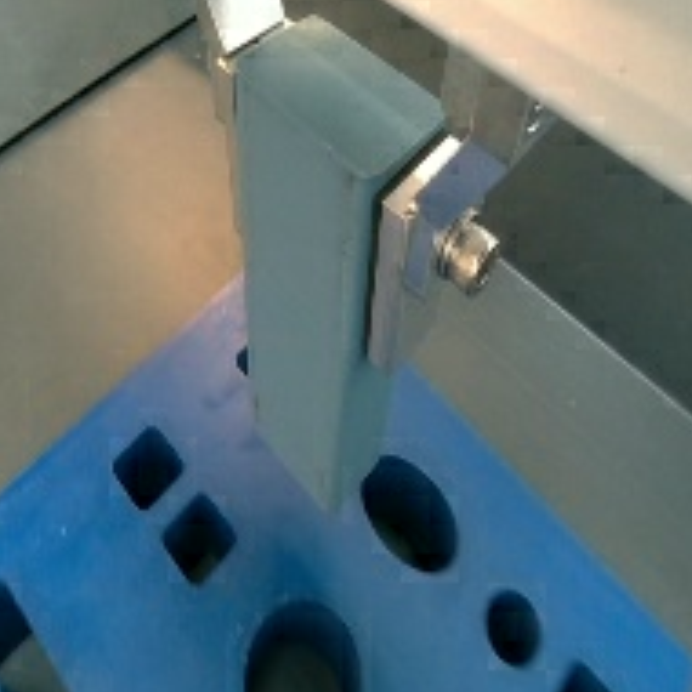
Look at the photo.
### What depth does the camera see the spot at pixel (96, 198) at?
35.9 centimetres

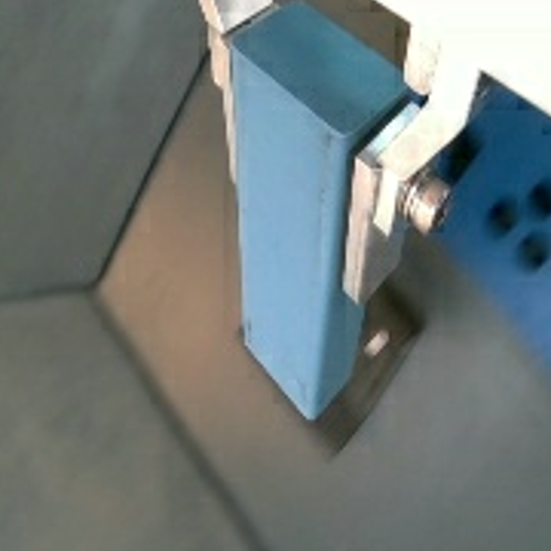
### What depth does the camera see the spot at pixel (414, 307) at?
39.6 centimetres

